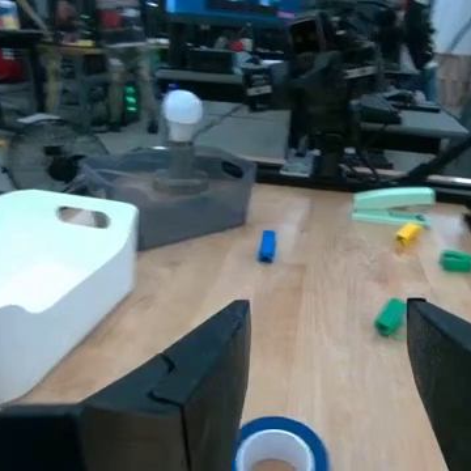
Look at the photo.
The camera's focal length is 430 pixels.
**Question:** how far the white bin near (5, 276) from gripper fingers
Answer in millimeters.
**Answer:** ~415mm

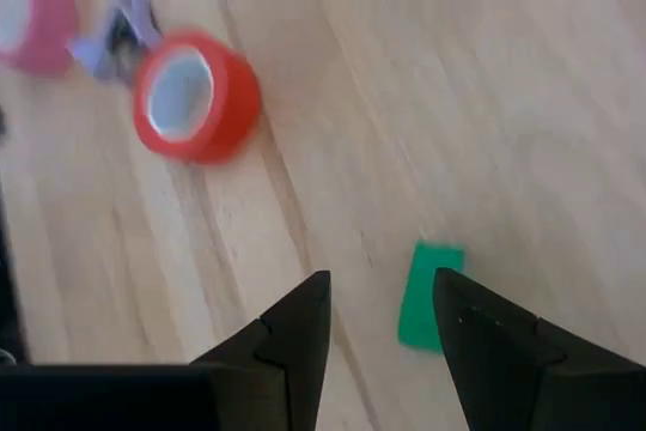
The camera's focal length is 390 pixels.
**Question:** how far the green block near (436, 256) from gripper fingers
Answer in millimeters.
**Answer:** ~35mm

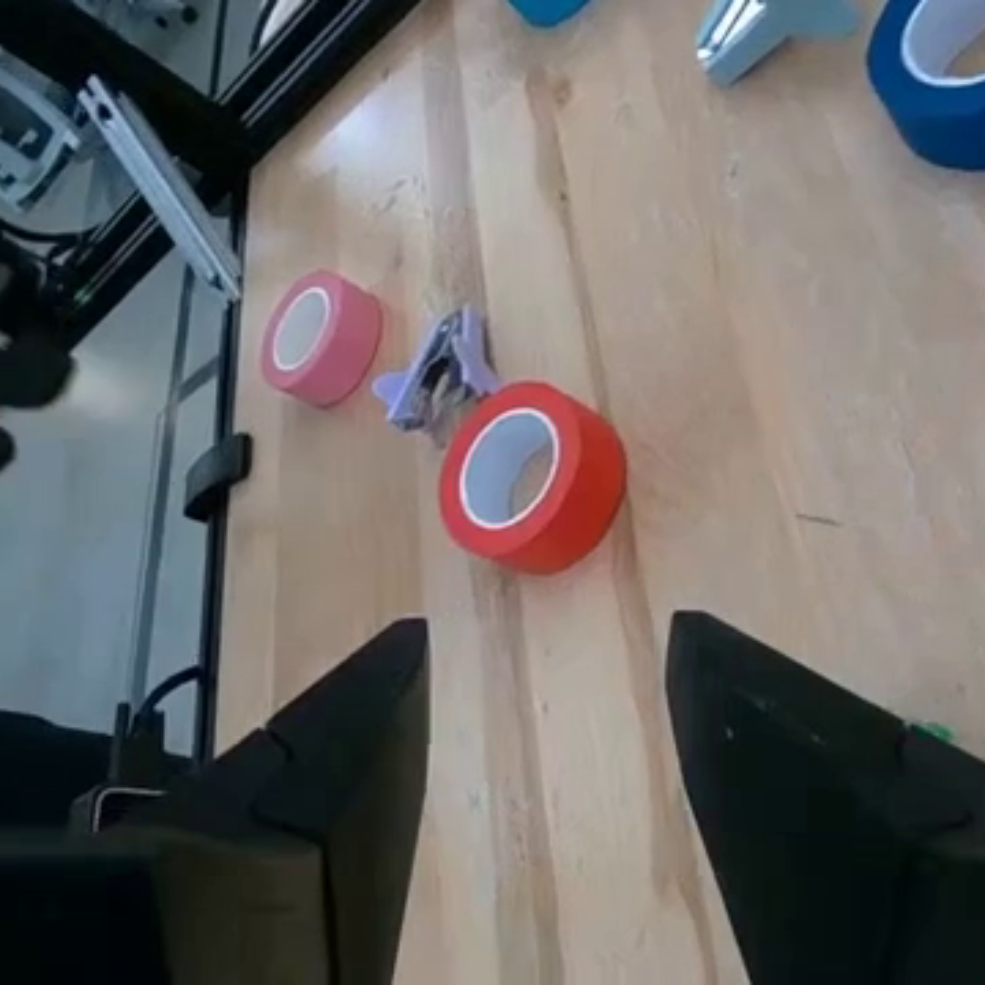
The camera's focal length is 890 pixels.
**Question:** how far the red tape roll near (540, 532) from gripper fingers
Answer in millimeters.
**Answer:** ~166mm

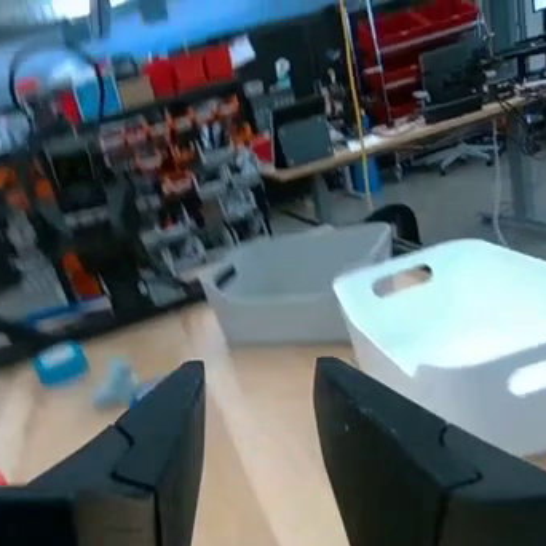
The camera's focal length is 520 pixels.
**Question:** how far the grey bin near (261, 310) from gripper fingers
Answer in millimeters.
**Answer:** ~419mm

